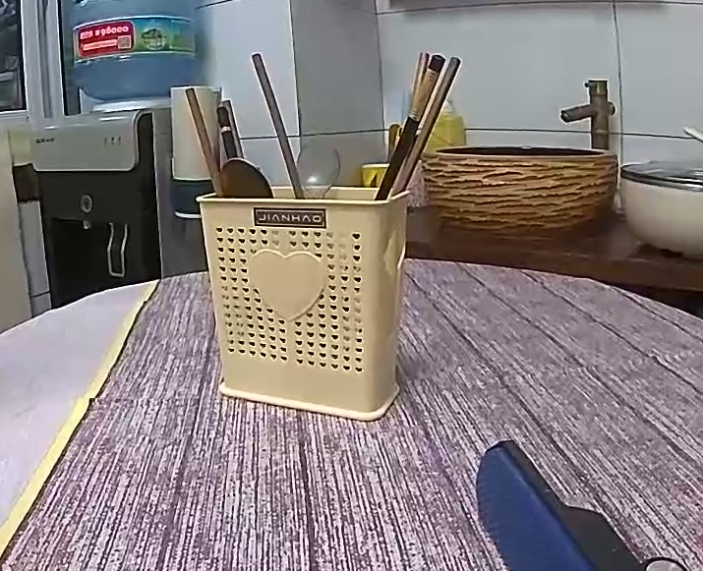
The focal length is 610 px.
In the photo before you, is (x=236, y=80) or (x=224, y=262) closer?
(x=224, y=262)

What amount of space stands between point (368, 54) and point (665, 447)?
1.221 m

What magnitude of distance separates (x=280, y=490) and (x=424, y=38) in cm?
127.7

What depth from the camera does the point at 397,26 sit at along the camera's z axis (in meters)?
1.394

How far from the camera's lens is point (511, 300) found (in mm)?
689

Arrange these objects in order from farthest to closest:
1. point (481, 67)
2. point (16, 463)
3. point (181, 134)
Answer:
point (481, 67) > point (181, 134) > point (16, 463)

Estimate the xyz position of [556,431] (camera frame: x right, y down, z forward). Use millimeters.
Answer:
(145, 100, 397)

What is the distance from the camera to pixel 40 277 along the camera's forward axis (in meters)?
1.165

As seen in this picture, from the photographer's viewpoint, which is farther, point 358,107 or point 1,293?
point 358,107

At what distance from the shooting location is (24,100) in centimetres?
112.8

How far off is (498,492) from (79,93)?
4.421 ft

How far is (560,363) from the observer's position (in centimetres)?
51.0

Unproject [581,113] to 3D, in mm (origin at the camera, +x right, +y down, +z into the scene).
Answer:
(485, -343, 1150)

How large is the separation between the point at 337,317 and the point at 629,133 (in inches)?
42.93

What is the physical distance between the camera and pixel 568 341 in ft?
1.825

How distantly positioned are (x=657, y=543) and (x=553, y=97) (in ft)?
3.888

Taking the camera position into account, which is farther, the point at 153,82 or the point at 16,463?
the point at 153,82

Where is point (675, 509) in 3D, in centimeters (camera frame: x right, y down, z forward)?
(19.3, 12.6, 29.7)

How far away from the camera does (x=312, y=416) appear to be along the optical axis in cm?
42.6

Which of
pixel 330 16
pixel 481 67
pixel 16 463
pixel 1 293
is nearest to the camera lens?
pixel 16 463

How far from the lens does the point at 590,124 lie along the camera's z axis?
1239mm

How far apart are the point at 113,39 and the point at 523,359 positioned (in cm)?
90.9

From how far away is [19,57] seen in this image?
111.1cm
